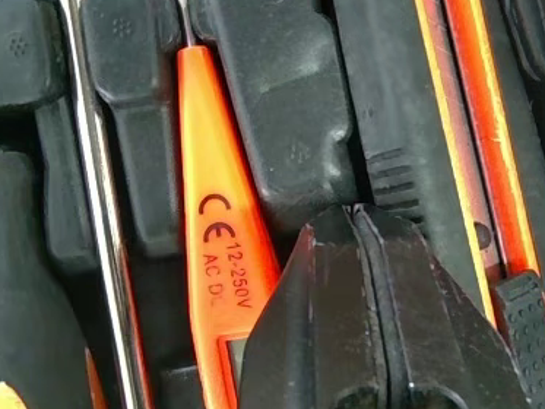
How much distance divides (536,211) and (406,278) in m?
0.04

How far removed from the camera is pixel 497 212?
0.341ft

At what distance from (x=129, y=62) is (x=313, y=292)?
5.6cm

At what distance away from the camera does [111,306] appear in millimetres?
108

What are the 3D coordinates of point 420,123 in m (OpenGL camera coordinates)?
(0.025, 0.014, -0.097)

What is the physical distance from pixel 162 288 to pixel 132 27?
4.9 centimetres

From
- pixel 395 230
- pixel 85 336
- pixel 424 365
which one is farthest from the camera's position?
pixel 85 336

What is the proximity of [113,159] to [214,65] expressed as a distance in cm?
2.6

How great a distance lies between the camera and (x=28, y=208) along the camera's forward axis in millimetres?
107

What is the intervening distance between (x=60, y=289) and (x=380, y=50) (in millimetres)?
73

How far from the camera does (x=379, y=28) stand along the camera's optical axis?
97 millimetres

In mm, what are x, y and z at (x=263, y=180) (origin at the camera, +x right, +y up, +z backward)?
(-1, 4, -102)

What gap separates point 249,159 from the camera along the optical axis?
10.3 centimetres

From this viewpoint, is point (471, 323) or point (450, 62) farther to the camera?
point (450, 62)

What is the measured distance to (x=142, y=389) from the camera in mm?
108

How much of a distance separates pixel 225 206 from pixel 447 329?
0.05m

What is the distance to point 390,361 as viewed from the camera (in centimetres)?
6.3

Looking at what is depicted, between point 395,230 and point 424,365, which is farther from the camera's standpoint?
point 395,230

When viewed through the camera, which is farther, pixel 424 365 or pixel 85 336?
pixel 85 336

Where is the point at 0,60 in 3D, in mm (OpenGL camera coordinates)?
(-48, 25, -103)

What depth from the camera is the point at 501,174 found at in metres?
0.10

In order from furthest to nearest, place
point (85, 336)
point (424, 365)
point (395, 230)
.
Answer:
point (85, 336) → point (395, 230) → point (424, 365)

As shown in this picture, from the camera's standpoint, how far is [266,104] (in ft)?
0.33
